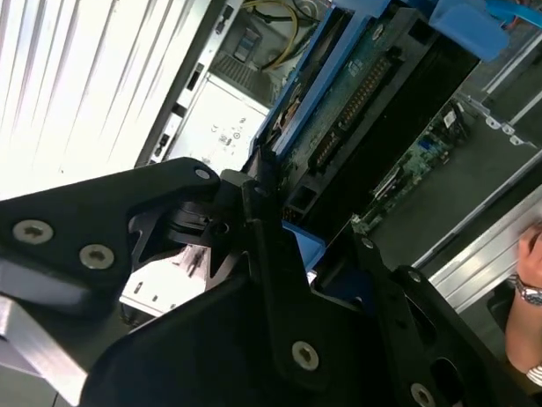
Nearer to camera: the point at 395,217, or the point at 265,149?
The point at 265,149

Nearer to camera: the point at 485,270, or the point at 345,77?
The point at 345,77

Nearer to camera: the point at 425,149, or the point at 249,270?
The point at 249,270

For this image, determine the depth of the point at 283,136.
153 mm

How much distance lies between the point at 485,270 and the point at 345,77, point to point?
660 mm

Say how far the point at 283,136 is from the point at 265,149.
10 mm

